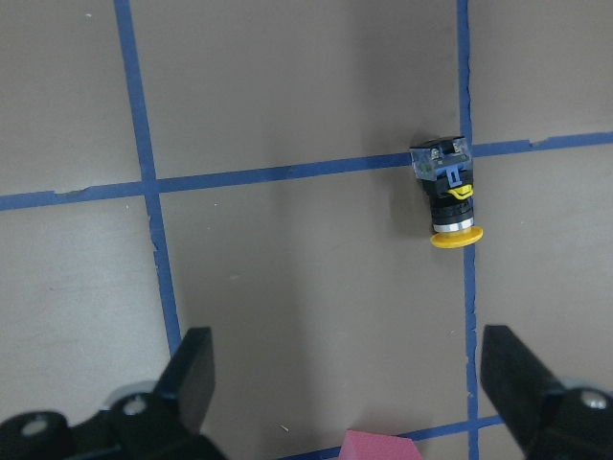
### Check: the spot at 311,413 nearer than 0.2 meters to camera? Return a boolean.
false

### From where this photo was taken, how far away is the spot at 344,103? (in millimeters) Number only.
325

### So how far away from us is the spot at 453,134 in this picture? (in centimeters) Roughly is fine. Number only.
34

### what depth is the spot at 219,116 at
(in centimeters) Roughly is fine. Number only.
31

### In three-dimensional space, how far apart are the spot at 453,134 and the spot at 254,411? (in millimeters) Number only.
267

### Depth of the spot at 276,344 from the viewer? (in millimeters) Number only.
350

